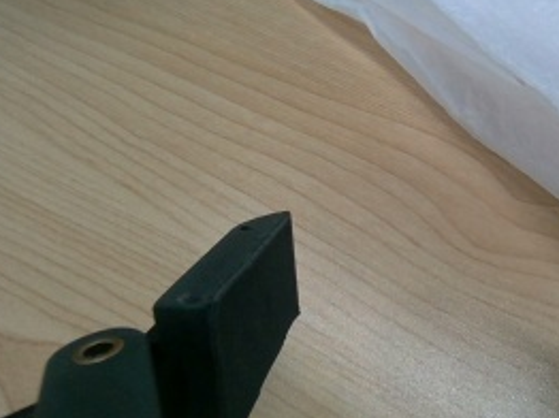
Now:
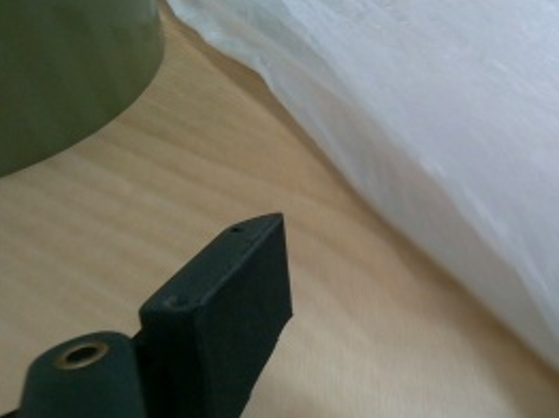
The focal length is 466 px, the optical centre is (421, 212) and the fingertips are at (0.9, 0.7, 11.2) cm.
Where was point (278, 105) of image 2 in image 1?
[381, 51]
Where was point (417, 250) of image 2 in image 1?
[515, 171]
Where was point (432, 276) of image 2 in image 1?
[531, 193]
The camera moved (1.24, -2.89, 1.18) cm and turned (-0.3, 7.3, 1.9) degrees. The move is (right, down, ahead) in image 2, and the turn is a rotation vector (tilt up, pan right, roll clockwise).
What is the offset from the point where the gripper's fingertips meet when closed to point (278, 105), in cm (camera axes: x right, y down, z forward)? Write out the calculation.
Match in image 1: (381, 51)
Lens distortion: small
With the camera's turn undone = (381, 51) rotated by (0.3, -7.3, -1.9) degrees = (315, 47)
Disparity in y = 47 - 105 = -58 px
Pixels from centre = 47 - 212 = -165 px
Depth = (focal length × move down - pixels from centre × move ahead) / disparity = (466 × (-2.89) - (-165) × 1.18) / (-58) = (-1346.74 - (-194.7)) / (-58) = -1152.04 / (-58) = 19.9 cm
Right of the camera = (x - centre x) × depth / focal length = (278 - 421) × 19.9 / 466 = -6.1 cm
Down from the camera = (y - centre y) × depth / focal length = (105 - 212) × 19.9 / 466 = -4.6 cm
Offset = (right, down, depth) - fingertips = (-6.1, -4.6, 19.9) - (0.9, 0.7, 11.2) = (-7.0, -5.3, 8.7) cm
Between the fingers? no
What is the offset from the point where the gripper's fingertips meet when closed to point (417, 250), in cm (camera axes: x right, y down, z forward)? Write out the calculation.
Match in image 1: (515, 171)
Lens distortion: small
With the camera's turn undone = (515, 171) rotated by (0.3, -7.3, -1.9) degrees = (453, 167)
Disparity in y = 167 - 250 = -83 px
Pixels from centre = 167 - 212 = -45 px
Depth = (focal length × move down - pixels from centre × move ahead) / disparity = (466 × (-2.89) - (-45) × 1.18) / (-83) = (-1346.74 - (-53.1)) / (-83) = -1293.64 / (-83) = 15.6 cm
Right of the camera = (x - centre x) × depth / focal length = (417 - 421) × 15.6 / 466 = -0.1 cm
Down from the camera = (y - centre y) × depth / focal length = (250 - 212) × 15.6 / 466 = 1.3 cm
Offset = (right, down, depth) - fingertips = (-0.1, 1.3, 15.6) - (0.9, 0.7, 11.2) = (-1.0, 0.6, 4.4) cm
Between the fingers? no
